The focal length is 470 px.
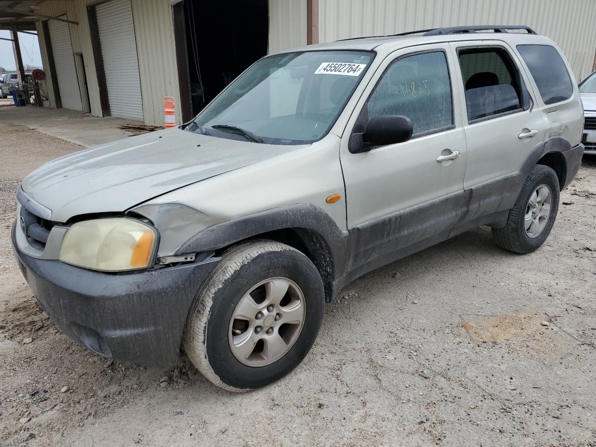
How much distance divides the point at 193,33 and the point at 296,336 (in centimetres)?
1481

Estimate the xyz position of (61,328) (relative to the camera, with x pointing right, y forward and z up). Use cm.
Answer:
(-117, 233, -52)

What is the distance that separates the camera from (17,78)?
4022 cm

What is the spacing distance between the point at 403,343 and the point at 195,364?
134 centimetres

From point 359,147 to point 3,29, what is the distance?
34054 millimetres

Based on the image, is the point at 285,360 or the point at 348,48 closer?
the point at 285,360

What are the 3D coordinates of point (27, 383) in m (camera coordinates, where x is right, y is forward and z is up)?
(-1.52, 2.66, -0.90)

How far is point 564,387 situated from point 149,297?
224cm

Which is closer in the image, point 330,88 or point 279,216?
point 279,216

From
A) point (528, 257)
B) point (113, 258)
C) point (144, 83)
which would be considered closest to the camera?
point (113, 258)

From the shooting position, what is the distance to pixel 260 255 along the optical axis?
2.35 m

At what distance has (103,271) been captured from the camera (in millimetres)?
2074

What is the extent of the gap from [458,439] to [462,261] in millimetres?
2218

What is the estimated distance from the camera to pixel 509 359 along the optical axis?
2.82 metres

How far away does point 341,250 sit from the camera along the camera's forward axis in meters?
2.77

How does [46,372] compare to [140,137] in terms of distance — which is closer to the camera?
[46,372]

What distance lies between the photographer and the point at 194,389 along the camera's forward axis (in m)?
2.61

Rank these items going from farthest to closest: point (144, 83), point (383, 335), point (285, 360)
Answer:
point (144, 83), point (383, 335), point (285, 360)

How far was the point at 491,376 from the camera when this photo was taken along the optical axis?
2.66 metres

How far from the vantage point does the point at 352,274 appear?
3.00 meters

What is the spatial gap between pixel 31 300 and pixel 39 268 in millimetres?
1540

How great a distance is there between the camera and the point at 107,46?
53.7ft

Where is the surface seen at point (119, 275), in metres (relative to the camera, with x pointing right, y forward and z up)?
(-0.78, 2.06, -0.23)
